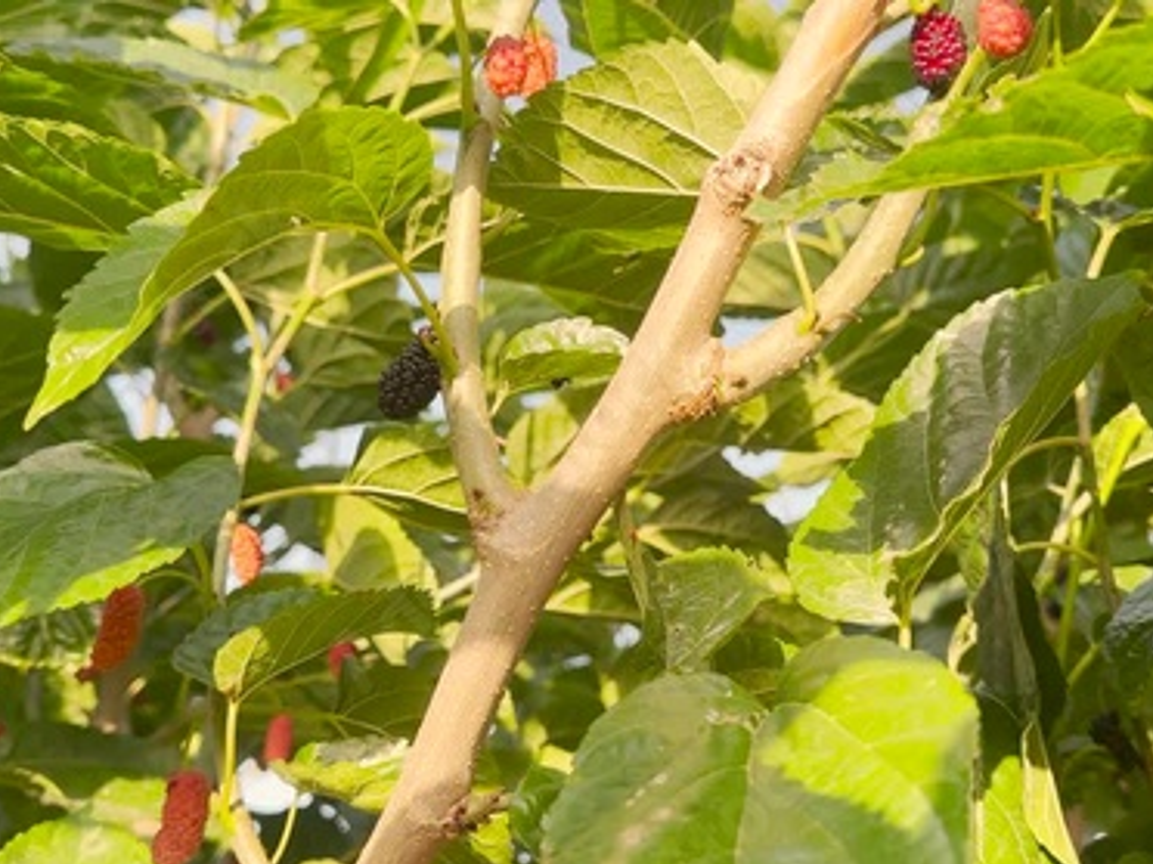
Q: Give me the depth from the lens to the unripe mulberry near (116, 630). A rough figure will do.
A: 0.86 meters
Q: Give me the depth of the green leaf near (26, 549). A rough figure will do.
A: 0.72 meters
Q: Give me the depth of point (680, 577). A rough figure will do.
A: 0.73 meters
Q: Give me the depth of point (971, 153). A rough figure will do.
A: 0.58 meters
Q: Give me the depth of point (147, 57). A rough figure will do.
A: 0.88 meters
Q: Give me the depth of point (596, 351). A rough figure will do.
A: 0.74 meters
